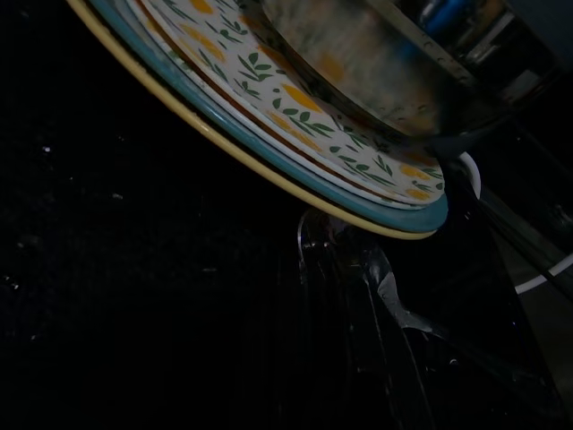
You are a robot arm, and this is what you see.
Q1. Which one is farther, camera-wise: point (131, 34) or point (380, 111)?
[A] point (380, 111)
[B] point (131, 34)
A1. A

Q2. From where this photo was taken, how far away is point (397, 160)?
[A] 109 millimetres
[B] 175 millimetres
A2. B

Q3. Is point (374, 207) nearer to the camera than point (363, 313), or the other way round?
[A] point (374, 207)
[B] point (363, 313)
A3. B

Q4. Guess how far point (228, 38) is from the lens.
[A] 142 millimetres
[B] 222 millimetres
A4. A

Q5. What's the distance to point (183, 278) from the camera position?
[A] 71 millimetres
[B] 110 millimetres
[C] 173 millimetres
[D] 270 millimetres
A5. B

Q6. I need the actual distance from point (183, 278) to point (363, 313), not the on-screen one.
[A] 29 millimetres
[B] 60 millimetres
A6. B

